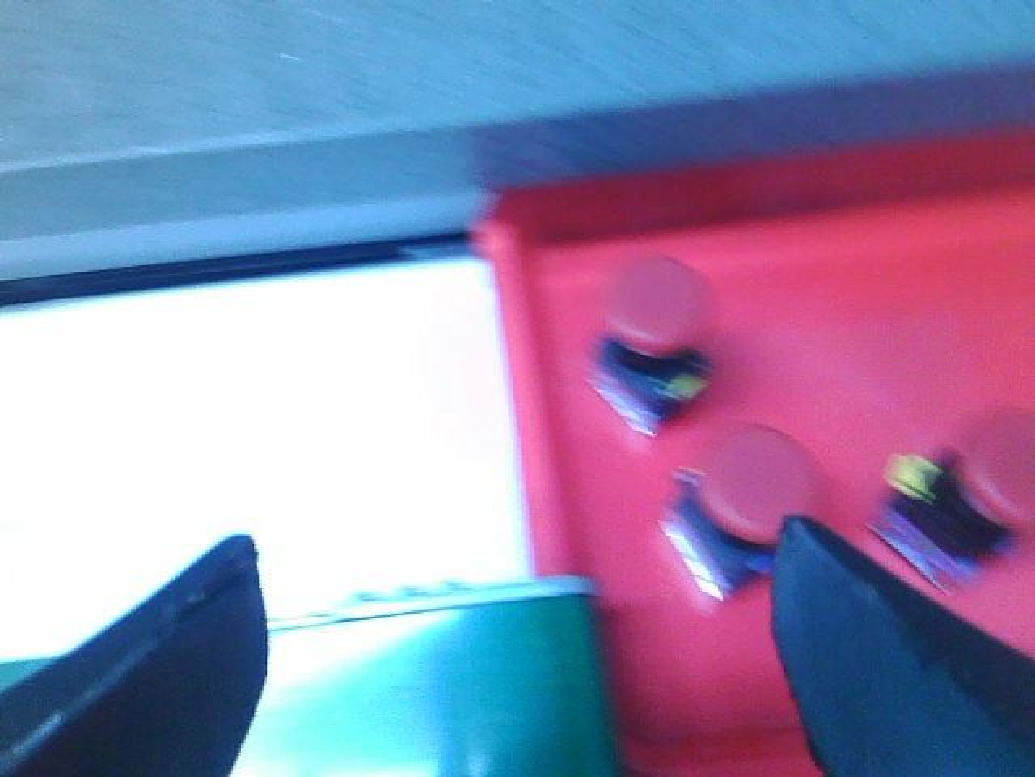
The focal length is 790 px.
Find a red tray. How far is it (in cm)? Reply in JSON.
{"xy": [870, 271], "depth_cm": 37.0}
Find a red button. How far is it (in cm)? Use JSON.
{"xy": [760, 481], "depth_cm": 25.2}
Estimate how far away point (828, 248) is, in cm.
37.7
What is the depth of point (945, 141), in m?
0.338
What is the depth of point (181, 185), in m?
0.317
